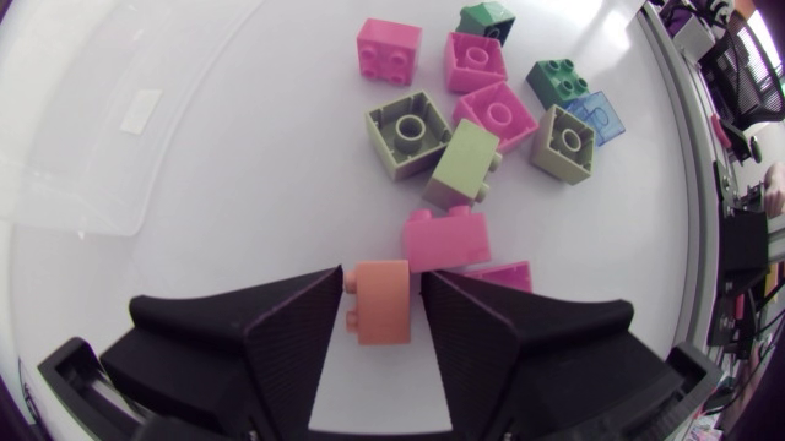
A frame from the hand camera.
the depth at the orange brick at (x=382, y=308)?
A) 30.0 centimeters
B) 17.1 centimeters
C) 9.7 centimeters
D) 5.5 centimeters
C) 9.7 centimeters
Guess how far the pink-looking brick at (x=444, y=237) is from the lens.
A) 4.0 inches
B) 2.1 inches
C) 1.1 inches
A) 4.0 inches
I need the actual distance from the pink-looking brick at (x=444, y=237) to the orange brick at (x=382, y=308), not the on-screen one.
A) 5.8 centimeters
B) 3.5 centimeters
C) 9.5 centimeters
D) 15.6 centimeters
B) 3.5 centimeters
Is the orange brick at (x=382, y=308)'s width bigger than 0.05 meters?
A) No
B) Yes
A) No
